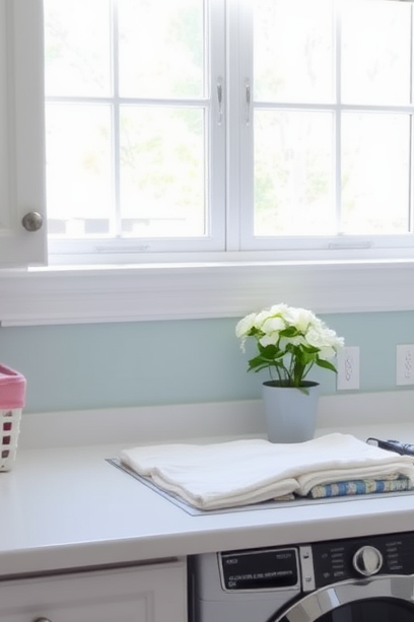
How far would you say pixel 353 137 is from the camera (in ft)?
9.56

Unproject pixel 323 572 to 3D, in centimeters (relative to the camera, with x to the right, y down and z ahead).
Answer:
(19, 42, 201)

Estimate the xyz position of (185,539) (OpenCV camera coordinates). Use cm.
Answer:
(-3, 35, 191)

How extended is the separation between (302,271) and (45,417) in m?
0.65

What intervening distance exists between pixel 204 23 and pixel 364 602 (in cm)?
133

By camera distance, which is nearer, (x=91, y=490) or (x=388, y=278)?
(x=91, y=490)

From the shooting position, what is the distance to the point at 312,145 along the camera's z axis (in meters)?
2.87

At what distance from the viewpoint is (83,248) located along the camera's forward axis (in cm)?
268

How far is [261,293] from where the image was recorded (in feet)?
8.99

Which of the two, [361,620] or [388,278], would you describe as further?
[388,278]

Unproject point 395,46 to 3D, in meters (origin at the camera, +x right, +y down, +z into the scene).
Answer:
(0.44, -0.62, 2.93)

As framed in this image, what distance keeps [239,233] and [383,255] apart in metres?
0.37

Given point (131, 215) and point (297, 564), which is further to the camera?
point (131, 215)

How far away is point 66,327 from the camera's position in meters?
2.60

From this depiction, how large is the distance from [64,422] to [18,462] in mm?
181

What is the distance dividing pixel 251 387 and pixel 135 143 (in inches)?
23.2

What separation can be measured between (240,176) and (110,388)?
1.84 feet

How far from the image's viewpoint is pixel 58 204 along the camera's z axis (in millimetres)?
2668

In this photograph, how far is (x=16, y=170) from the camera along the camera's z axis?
2202 mm

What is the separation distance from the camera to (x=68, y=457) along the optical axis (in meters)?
2.50

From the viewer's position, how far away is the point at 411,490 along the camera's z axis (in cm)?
220
